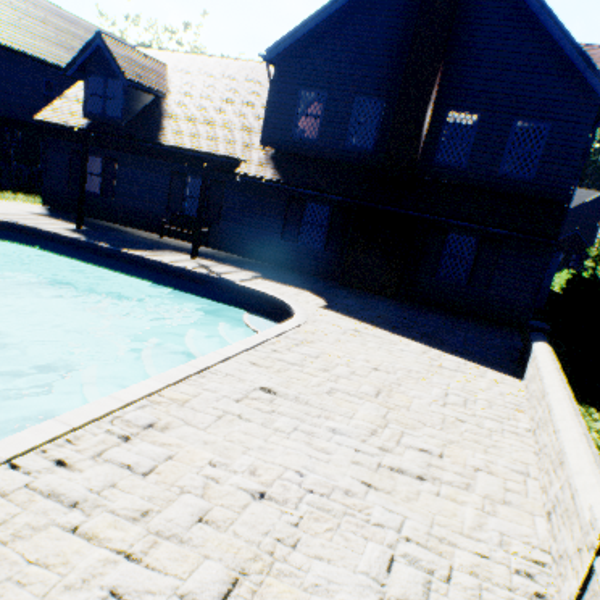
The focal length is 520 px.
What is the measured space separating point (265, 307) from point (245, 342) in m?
4.95

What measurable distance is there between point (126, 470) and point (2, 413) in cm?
681

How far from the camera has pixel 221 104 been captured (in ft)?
72.0

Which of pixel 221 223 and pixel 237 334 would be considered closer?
pixel 237 334

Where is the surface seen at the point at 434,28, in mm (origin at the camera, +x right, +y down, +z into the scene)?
(3945, -7912, 16193)

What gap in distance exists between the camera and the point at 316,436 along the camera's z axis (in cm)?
621

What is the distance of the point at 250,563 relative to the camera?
381 centimetres

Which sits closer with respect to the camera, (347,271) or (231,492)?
(231,492)

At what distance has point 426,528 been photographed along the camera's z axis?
4.77m

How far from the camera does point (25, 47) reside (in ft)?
96.7

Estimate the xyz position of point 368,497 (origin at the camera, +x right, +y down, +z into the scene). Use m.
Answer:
(0.69, 2.02, 5.09)

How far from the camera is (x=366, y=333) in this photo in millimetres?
12006

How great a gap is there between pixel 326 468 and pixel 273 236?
47.7 feet

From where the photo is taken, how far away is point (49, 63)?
30518mm

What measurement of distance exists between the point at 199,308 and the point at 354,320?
4740 mm

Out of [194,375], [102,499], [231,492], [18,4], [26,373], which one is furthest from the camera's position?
[18,4]

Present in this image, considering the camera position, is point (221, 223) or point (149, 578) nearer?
point (149, 578)

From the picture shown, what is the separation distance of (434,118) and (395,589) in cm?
1572

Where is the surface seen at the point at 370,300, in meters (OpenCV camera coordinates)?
(2.17, 0.10, 16.27)

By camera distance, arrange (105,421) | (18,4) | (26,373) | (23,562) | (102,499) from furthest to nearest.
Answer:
(18,4)
(26,373)
(105,421)
(102,499)
(23,562)

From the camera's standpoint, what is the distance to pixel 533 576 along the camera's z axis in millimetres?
4380

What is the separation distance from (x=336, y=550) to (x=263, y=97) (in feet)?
67.9

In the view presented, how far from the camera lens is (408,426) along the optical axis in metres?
7.10
